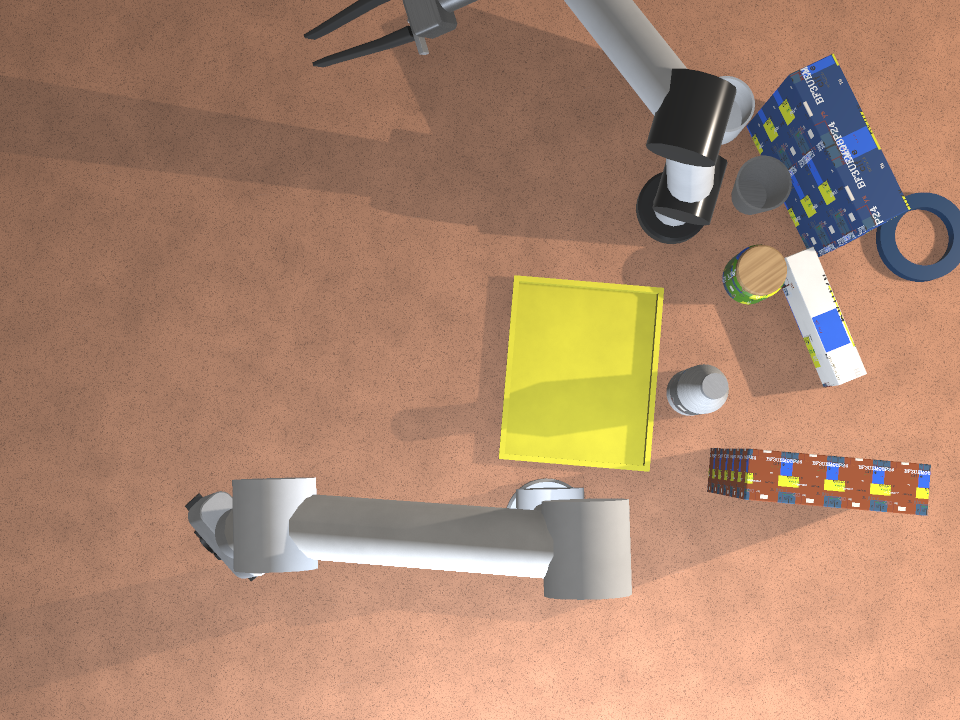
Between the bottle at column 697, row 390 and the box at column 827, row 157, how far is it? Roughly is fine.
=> 31 centimeters.
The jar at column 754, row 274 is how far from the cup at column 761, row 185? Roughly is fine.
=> 17 centimeters.
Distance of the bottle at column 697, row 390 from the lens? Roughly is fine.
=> 189 centimeters.
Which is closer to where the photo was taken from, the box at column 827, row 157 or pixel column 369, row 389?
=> The box at column 827, row 157.
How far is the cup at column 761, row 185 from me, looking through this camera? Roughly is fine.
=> 209 centimeters.
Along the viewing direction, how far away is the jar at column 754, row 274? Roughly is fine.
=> 198 centimeters.
